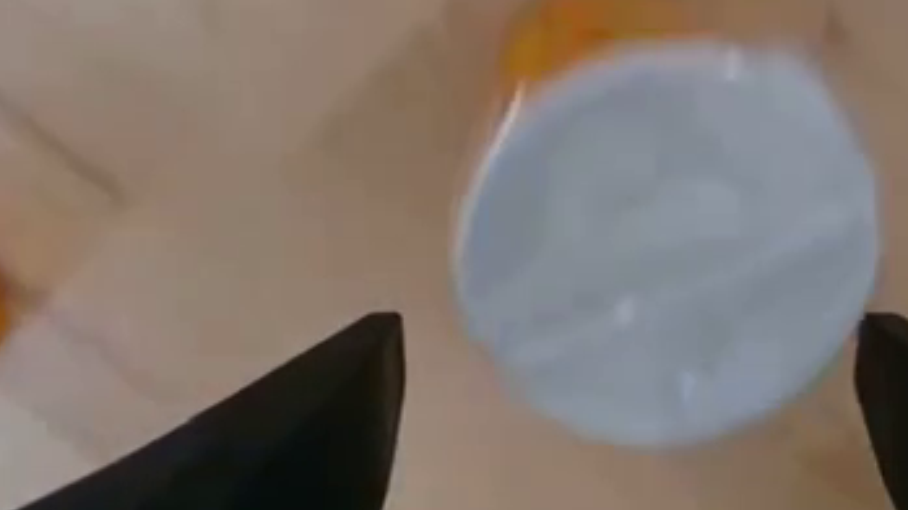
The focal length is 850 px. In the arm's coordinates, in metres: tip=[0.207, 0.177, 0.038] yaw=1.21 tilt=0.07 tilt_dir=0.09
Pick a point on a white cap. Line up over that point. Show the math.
White cap: pixel (667, 243)
Spot straight below the gripper: (653, 351)
Offset right in the image ≈ -0.001 m
Offset up in the image ≈ 0.022 m
Image right, in the arm's axes = (cos(yaw), sin(yaw)) = (cos(1.21), sin(1.21)) = (0.353, 0.936)
Image up, in the arm's axes = (-sin(yaw), cos(yaw)) = (-0.936, 0.353)
Move = offset right × image right + offset up × image up = -0.001 × (0.353, 0.936) + 0.022 × (-0.936, 0.353) = (-0.021, 0.007) m
Goal = tip + move = (0.207, 0.177) + (-0.021, 0.007) = (0.186, 0.184) m
Distance to move = √((-0.021)² + 0.007²) = 0.022 m
Lined up already (within 0.02 m)? 0.022 ≥ 0.02, so no
